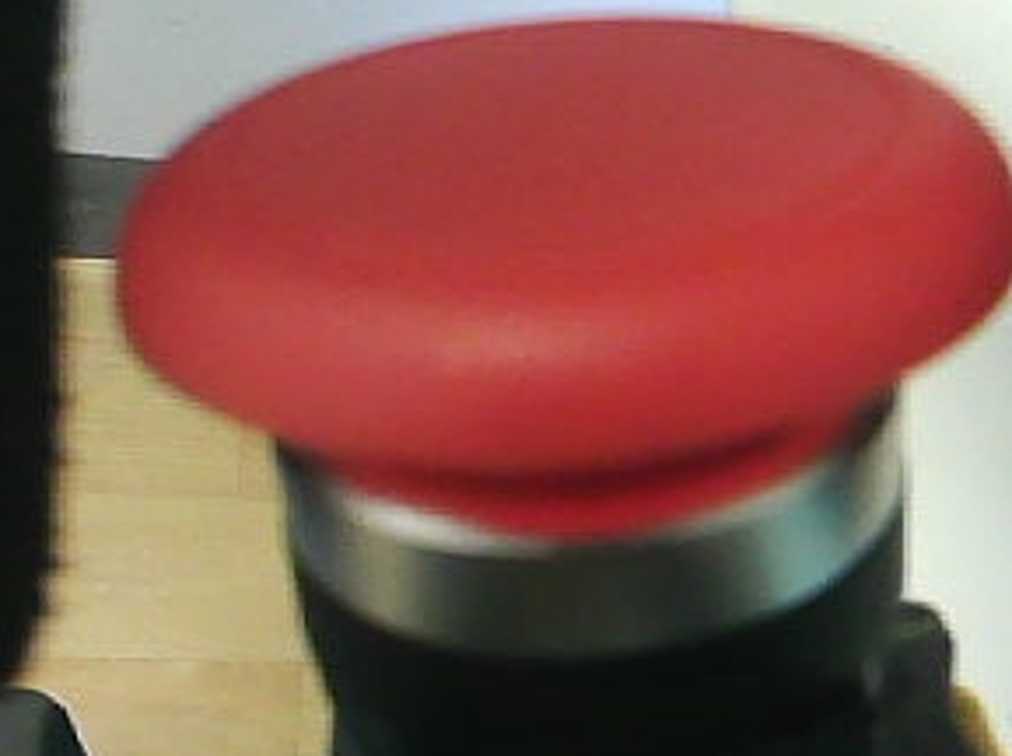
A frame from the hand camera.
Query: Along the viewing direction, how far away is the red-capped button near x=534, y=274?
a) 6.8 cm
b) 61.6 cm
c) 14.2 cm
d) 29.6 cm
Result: a
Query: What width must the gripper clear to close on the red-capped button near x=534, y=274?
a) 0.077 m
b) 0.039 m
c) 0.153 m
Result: b
